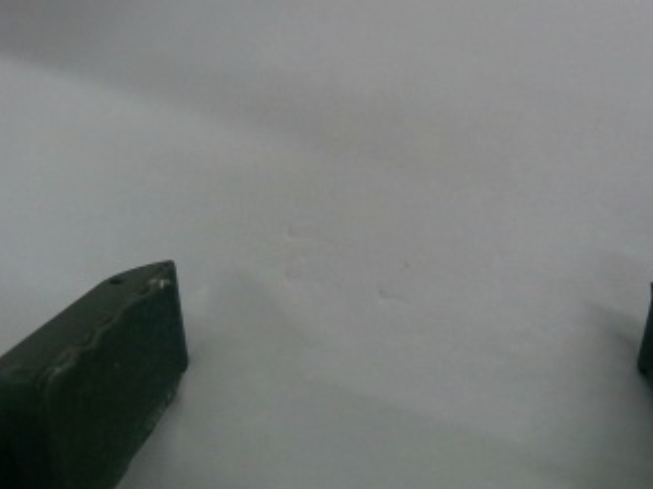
In terms of depth, which comes first from the camera: the point at 5,157 or the point at 373,415?

The point at 373,415

in the picture how much farther away the point at 155,9 is than the point at 592,329

Approximately 5.4 cm

Say the depth of the point at 462,353.

Approximately 9.8 cm

Checking: how far is the point at 462,353 from the point at 592,329?

Approximately 2.9 cm

how about the point at 294,201, is it farther than 6.1 cm from the camera

Yes

How far does the point at 651,126 lie from the point of view of this shot?

Approximately 12.0 cm

